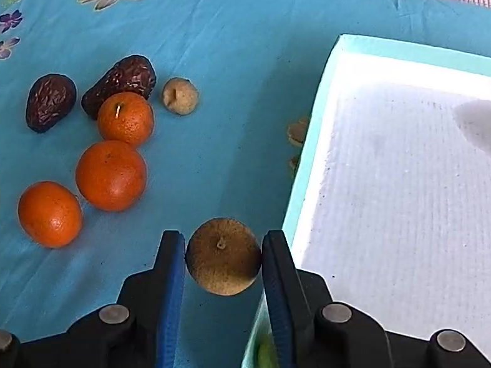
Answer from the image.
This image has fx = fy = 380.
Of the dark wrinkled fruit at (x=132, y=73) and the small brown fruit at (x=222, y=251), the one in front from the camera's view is the small brown fruit.
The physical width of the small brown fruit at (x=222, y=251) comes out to 1.0 inches.
